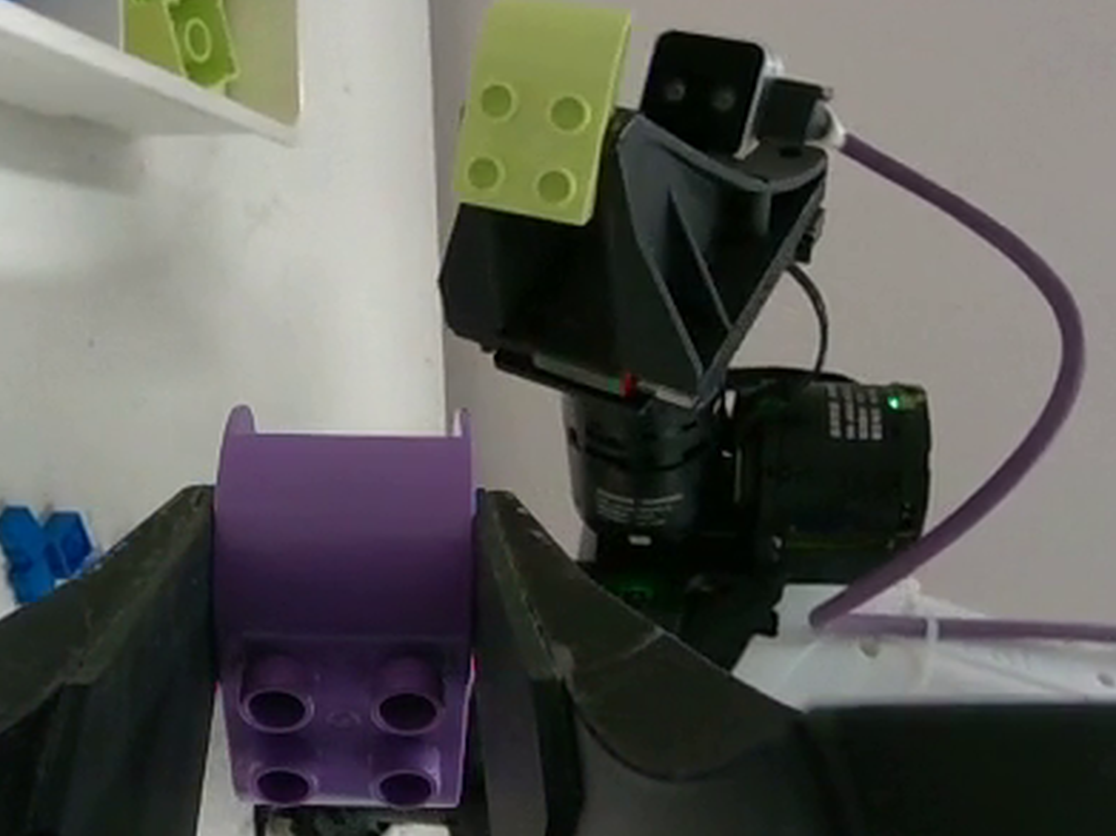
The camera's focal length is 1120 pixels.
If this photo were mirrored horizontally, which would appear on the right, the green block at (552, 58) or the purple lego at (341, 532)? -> the purple lego
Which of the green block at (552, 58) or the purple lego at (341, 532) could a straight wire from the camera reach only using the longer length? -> the green block
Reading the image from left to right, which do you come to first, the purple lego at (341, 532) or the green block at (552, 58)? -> the purple lego
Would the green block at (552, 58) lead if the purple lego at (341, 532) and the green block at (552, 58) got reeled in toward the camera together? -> no
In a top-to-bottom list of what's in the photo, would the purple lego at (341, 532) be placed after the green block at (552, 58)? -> yes
